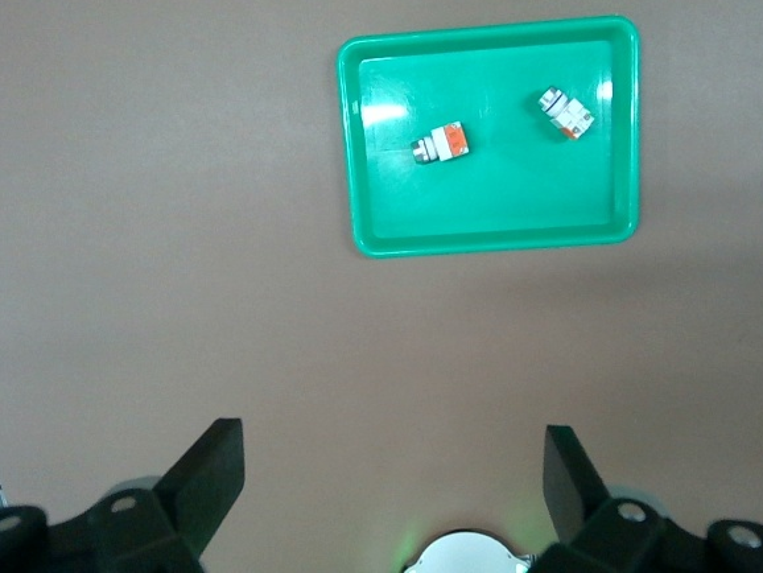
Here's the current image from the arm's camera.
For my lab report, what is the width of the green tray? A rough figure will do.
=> 0.33 m
